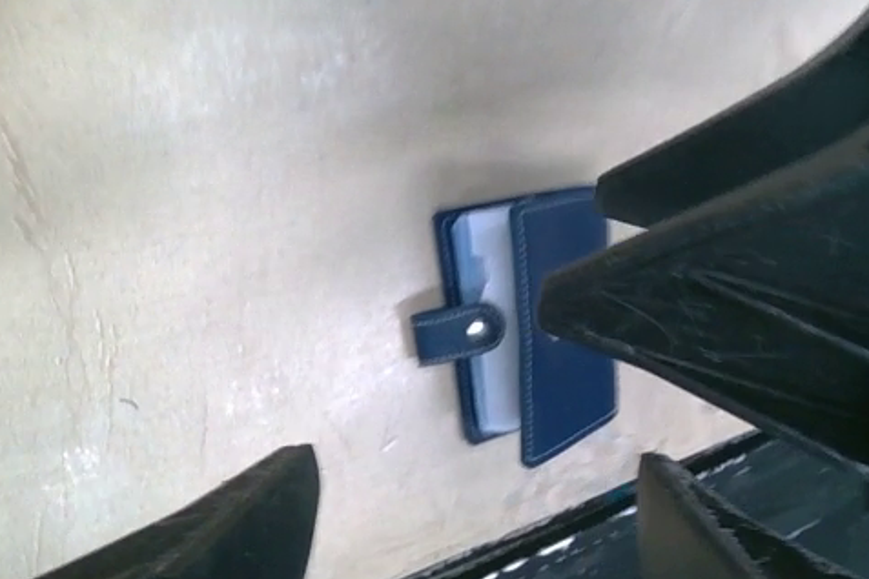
**Question:** gripper has to go left to reach the card holder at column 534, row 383? Reply YES or NO.
**Answer:** NO

**Question:** How far past the fingertips, in the pointing direction, is the card holder?
**Answer:** 5 inches

